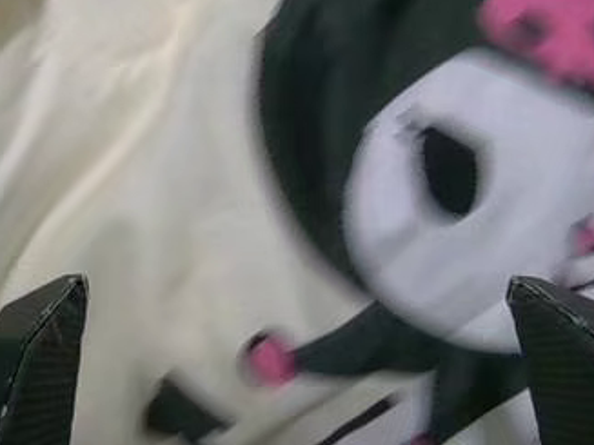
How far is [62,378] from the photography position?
0.096m

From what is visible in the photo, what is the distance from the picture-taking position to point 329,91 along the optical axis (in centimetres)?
16.0

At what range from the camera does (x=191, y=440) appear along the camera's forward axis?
0.152 metres

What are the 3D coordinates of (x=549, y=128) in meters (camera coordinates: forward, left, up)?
(0.156, -0.052, 0.020)

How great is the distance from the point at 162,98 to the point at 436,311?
75 millimetres

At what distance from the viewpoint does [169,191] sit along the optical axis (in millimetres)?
155

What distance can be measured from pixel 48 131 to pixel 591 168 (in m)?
0.114

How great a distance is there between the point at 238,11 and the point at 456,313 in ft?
0.276

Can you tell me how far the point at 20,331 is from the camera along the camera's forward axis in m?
0.087

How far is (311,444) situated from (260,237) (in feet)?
0.142

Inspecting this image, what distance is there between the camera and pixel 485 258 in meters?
0.151

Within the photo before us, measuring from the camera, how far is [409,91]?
0.158 metres

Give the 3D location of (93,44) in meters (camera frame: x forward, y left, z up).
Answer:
(0.167, 0.047, 0.041)

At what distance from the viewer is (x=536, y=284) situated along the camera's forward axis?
0.109 m

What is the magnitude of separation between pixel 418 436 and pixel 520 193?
0.052 metres

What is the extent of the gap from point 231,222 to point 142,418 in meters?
0.045

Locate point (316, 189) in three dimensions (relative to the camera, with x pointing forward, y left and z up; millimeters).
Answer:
(157, -4, 7)

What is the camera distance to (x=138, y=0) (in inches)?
6.90
